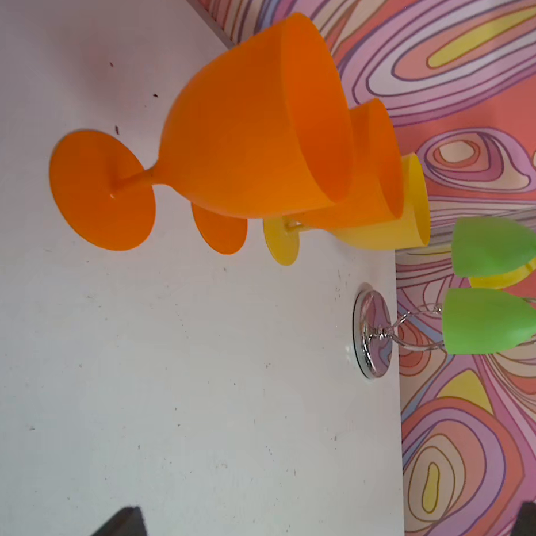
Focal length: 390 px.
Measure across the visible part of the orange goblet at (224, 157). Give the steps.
True size ~ 18.6 cm
Edges: (80, 234), (343, 94)
Size in pixels = sqrt((343 - 80)**2 + (234 - 94)**2) = 298 px
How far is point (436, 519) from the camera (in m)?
0.804
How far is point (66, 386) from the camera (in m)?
0.232
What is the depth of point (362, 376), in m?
0.653
